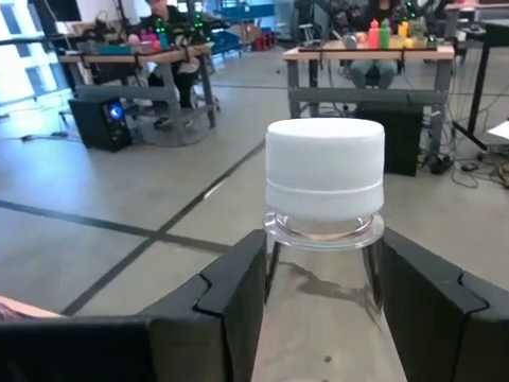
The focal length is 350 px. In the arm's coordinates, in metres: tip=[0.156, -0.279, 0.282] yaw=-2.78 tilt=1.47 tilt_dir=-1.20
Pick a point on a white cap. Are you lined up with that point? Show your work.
White cap: at (326, 169)
Spot straight below the gripper: (327, 246)
Offset right in the picture ≈ 0.001 m
Offset up in the picture ≈ -0.001 m
Picture right, in the arm's axes = (cos(yaw), sin(yaw)) = (cos(-2.78), sin(-2.78)) = (-0.935, -0.354)
Picture up, in the arm's axes = (-sin(yaw), cos(yaw)) = (0.354, -0.935)
Move = offset right × picture right + offset up × picture up = 0.001 × (-0.935, -0.354) + (-0.001) × (0.354, -0.935) = (-0.001, 0.001) m
Goal = tip + move = (0.156, -0.279) + (-0.001, 0.001) = (0.155, -0.278) m
Length of the move = √((-0.001)² + 0.001²) = 0.001 m
Lined up (within 0.02 m)? 0.001 < 0.02, so yes
